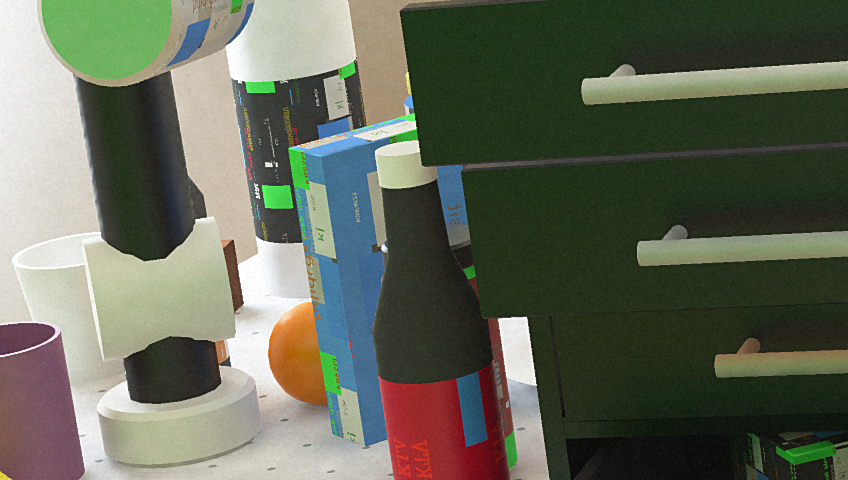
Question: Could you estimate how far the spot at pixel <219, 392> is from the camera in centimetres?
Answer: 204 centimeters

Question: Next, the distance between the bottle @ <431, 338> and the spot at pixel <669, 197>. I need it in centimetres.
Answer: 23 centimeters

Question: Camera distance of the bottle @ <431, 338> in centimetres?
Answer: 172 centimeters

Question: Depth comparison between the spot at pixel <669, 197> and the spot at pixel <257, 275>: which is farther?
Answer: the spot at pixel <257, 275>

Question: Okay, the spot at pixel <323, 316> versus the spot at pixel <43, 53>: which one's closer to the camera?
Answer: the spot at pixel <323, 316>

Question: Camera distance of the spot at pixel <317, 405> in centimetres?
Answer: 211 centimeters

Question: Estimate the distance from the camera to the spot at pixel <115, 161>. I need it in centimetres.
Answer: 201 centimeters

